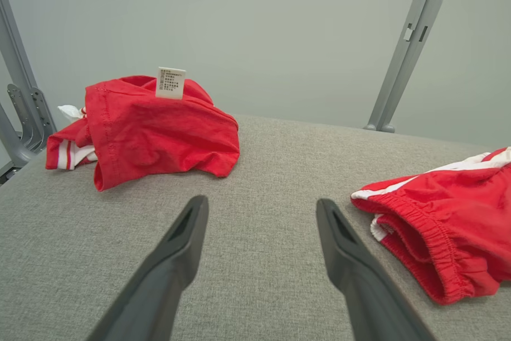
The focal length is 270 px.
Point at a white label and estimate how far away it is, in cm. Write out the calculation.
Position in the image: (171, 76)
Endpoints: (168, 97), (171, 69)
Size in the image = sqrt((171 - 168)^2 + (97 - 69)^2) = 28 px
Actual size ≈ 2.6 cm
Depth = focal length * actual size / size in the image = 270 * 2.6 / 28 = 25.1 cm
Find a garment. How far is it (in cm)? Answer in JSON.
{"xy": [149, 134], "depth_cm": 26.4}
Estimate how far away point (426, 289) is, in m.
0.207
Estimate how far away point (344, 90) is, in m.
0.697
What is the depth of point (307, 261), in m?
0.225
